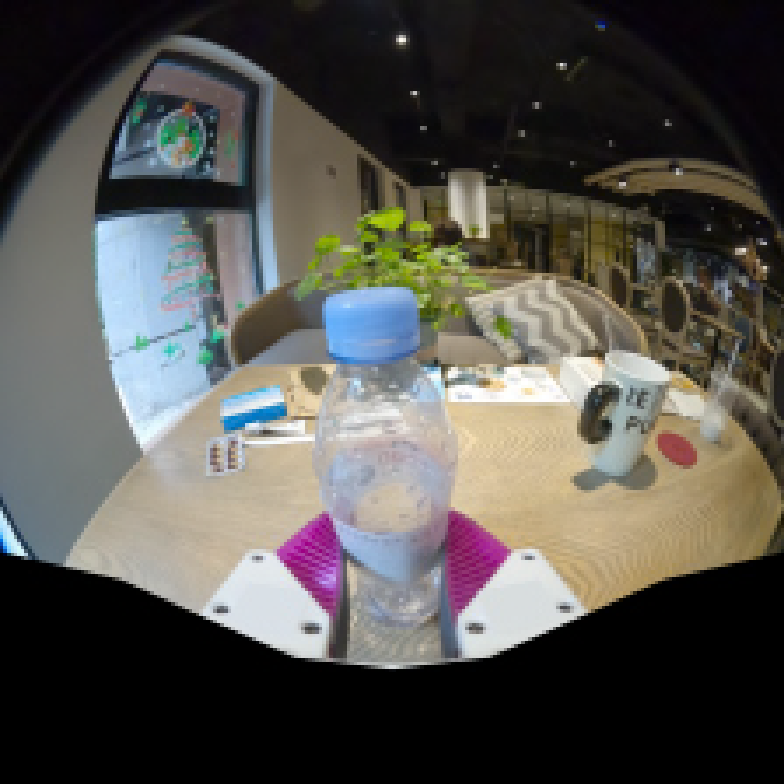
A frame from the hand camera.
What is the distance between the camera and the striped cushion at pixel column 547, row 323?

1.150m

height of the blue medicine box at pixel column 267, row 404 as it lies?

0.029m

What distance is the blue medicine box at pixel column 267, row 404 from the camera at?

0.432m

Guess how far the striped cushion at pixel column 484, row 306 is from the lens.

1.326m

